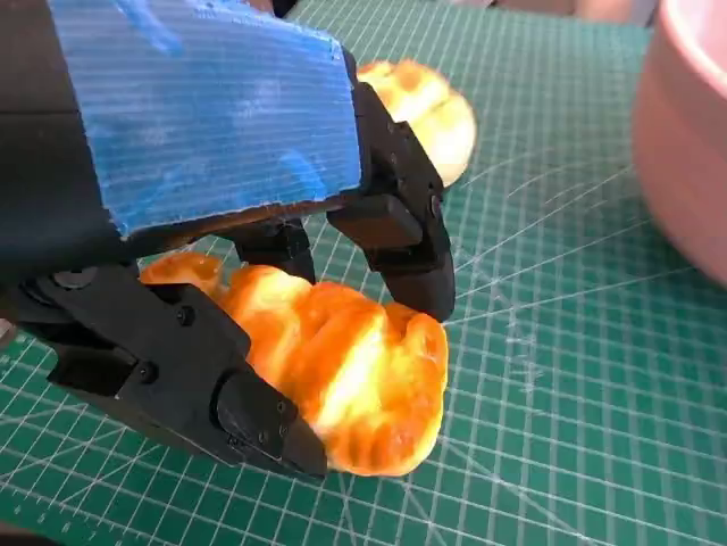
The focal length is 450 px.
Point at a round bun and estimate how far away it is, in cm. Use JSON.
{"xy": [431, 101], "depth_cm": 21.7}
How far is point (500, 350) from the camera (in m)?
0.183
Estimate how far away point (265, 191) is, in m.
0.069
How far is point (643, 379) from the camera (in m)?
0.176
